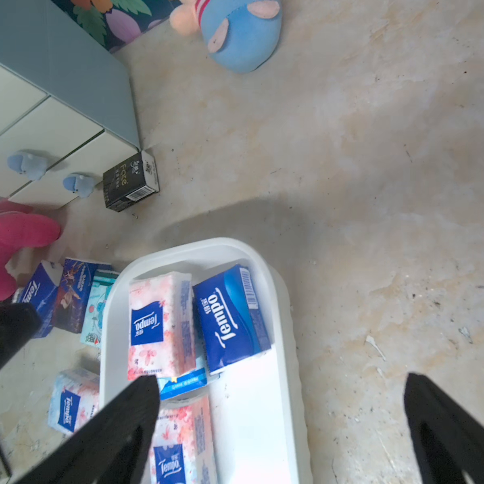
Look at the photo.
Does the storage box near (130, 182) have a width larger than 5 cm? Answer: Yes.
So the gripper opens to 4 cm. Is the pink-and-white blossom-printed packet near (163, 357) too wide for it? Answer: Yes.
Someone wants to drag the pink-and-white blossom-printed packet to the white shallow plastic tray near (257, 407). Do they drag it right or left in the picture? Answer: Right.
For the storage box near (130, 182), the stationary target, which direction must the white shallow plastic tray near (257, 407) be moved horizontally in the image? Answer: Left.
